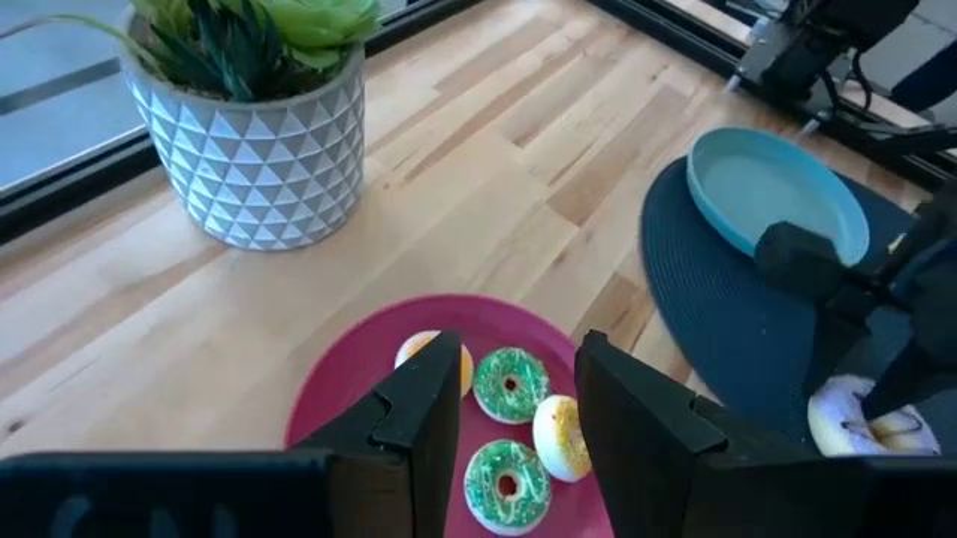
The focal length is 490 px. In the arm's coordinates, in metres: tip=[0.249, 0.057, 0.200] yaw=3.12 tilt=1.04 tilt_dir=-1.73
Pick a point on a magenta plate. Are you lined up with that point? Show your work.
Magenta plate: at (494, 323)
Where the gripper would land if it went straight down: (413, 536)
Offset right in the image ≈ 0.040 m
Offset up in the image ≈ 0.129 m
Image right, in the arm's axes = (cos(yaw), sin(yaw)) = (cos(3.12), sin(3.12)) = (-1.000, 0.022)
Image up, in the arm's axes = (-sin(yaw), cos(yaw)) = (-0.022, -1.000)
Move = offset right × image right + offset up × image up = 0.040 × (-1.000, 0.022) + 0.129 × (-0.022, -1.000) = (-0.043, -0.128) m
Goal = tip + move = (0.249, 0.057) + (-0.043, -0.128) = (0.206, -0.071) m
Distance to move = √((-0.043)² + (-0.128)²) = 0.135 m
Lined up (within 0.02 m)? 0.135 ≥ 0.02, so no
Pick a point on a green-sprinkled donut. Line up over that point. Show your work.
Green-sprinkled donut: at (506, 477)
Where the gripper would land if it went straight down: (413, 536)
Offset right in the image ≈ 0.049 m
Offset up in the image ≈ 0.030 m
Image right, in the arm's axes = (cos(yaw), sin(yaw)) = (cos(3.12), sin(3.12)) = (-1.000, 0.022)
Image up, in the arm's axes = (-sin(yaw), cos(yaw)) = (-0.022, -1.000)
Move = offset right × image right + offset up × image up = 0.049 × (-1.000, 0.022) + 0.030 × (-0.022, -1.000) = (-0.050, -0.029) m
Goal = tip + move = (0.249, 0.057) + (-0.050, -0.029) = (0.199, 0.028) m
Distance to move = √((-0.050)² + (-0.029)²) = 0.058 m
Lined up to begin with (within 0.02 m)? 0.058 ≥ 0.02, so no
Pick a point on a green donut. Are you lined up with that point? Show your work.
Green donut: at (510, 386)
Where the gripper would land if it went straight down: (413, 536)
Offset right in the image ≈ 0.052 m
Offset up in the image ≈ 0.086 m
Image right, in the arm's axes = (cos(yaw), sin(yaw)) = (cos(3.12), sin(3.12)) = (-1.000, 0.022)
Image up, in the arm's axes = (-sin(yaw), cos(yaw)) = (-0.022, -1.000)
Move = offset right × image right + offset up × image up = 0.052 × (-1.000, 0.022) + 0.086 × (-0.022, -1.000) = (-0.054, -0.085) m
Goal = tip + move = (0.249, 0.057) + (-0.054, -0.085) = (0.195, -0.028) m
Distance to move = √((-0.054)² + (-0.085)²) = 0.101 m
Lined up (within 0.02 m)? 0.101 ≥ 0.02, so no
